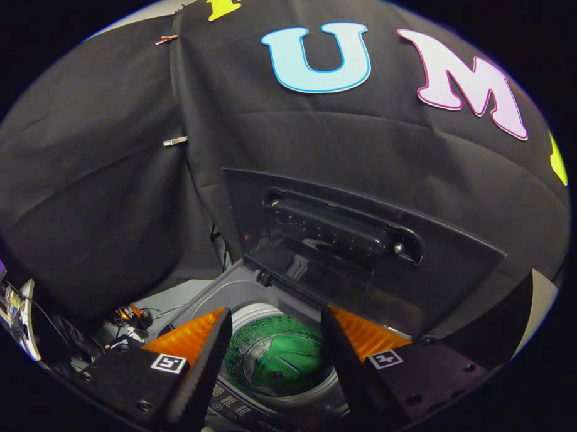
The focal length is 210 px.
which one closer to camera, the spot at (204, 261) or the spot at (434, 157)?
spot at (434, 157)
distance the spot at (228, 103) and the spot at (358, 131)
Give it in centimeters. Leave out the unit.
46.6
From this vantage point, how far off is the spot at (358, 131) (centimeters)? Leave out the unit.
48.4
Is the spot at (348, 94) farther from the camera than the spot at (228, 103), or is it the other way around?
spot at (228, 103)
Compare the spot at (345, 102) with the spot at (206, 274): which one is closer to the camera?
spot at (345, 102)
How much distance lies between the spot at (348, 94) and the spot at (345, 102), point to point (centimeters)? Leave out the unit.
2.9
